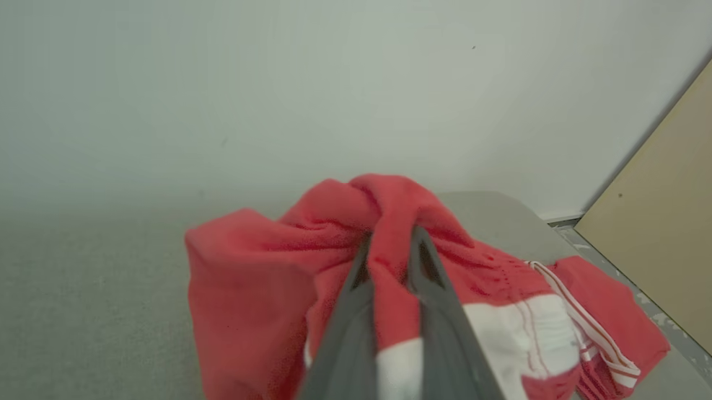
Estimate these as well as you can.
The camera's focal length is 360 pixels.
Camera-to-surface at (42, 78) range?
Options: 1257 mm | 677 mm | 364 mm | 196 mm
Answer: 364 mm
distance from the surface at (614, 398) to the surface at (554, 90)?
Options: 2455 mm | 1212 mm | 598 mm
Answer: 598 mm
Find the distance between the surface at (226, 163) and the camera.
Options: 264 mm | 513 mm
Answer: 513 mm
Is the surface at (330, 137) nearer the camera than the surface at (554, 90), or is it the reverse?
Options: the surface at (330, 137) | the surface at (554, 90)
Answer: the surface at (330, 137)
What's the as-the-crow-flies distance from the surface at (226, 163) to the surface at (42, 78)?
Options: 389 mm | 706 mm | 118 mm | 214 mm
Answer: 214 mm
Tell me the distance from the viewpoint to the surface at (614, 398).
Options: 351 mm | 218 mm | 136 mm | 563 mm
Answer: 351 mm
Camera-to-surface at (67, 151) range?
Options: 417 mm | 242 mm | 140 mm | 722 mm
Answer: 417 mm
